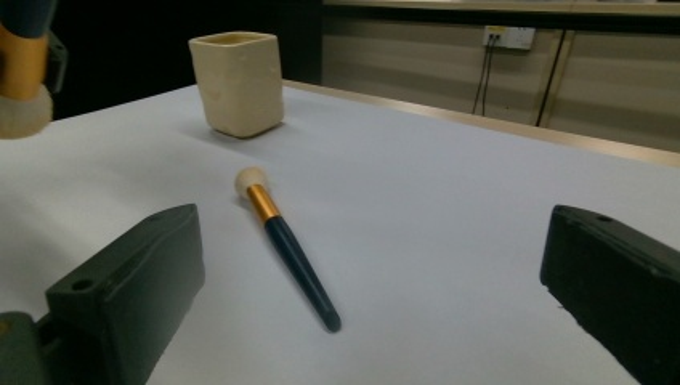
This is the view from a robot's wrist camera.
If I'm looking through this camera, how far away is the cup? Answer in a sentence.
I'd estimate 36.8cm.
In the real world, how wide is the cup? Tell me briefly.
9.8cm, roughly.
